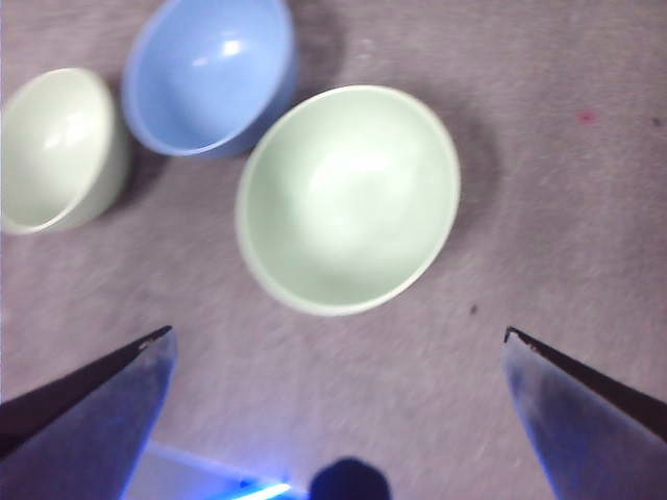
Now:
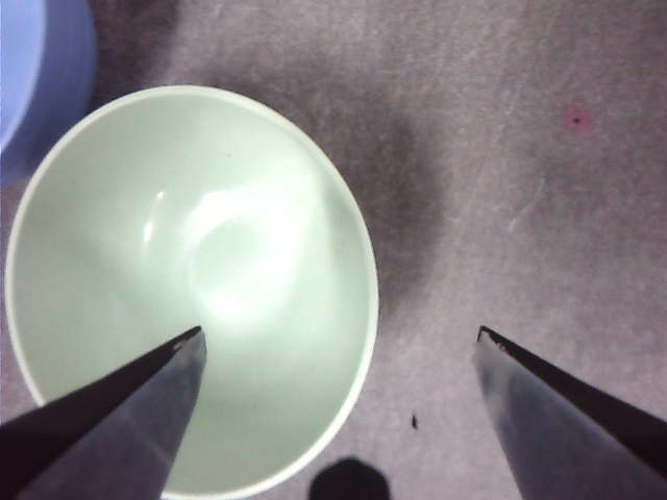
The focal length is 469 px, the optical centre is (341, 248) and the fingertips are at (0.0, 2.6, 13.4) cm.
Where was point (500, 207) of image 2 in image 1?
[536, 170]
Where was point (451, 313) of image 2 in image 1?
[503, 236]
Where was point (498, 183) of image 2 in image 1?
[535, 155]
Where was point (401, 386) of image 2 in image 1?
[466, 285]
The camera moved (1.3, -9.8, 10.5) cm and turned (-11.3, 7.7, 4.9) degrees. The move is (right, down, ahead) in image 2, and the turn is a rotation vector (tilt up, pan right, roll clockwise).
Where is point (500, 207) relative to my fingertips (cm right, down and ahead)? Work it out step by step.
Same point in image 1: (536, 170)
Lens distortion: small
Without the rotation = (536, 170) rotated by (11.3, -7.7, -4.9) degrees = (463, 62)
Disparity in y = 62 - 207 = -145 px
Pixels from centre = 62 - 248 = -186 px
Depth = (focal length · move down - pixels from centre · move ahead) / disparity = (469 · (-9.8) - (-186) · 10.5) / (-145) = (-4596.2 - (-1953)) / (-145) = -2643.2 / (-145) = 18.2 cm
Right of the camera = (x - centre x) · depth / focal length = (500 - 341) · 18.2 / 469 = 6.2 cm
Down from the camera = (y - centre y) · depth / focal length = (207 - 248) · 18.2 / 469 = -1.6 cm
From the fingertips = (right, down, depth) - fingertips = (6.2, -1.6, 18.2) - (0.0, 2.6, 13.4) = (6.2, -4.2, 4.8) cm
Between the fingers? no
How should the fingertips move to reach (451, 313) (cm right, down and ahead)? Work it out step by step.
Same point in image 1: (503, 236)
Lens distortion: small
Without the rotation = (503, 236) rotated by (11.3, -7.7, -4.9) degrees = (433, 133)
Disparity in y = 133 - 313 = -180 px
Pixels from centre = 133 - 248 = -115 px
Depth = (focal length · move down - pixels from centre · move ahead) / disparity = (469 · (-9.8) - (-115) · 10.5) / (-180) = (-4596.2 - (-1207.5)) / (-180) = -3388.7 / (-180) = 18.8 cm
Right of the camera = (x - centre x) · depth / focal length = (451 - 341) · 18.8 / 469 = 4.4 cm
Down from the camera = (y - centre y) · depth / focal length = (313 - 248) · 18.8 / 469 = 2.6 cm
From the fingertips = (right, down, depth) - fingertips = (4.4, 2.6, 18.8) - (0.0, 2.6, 13.4) = (4.4, 0.0, 5.4) cm
Between the fingers? no
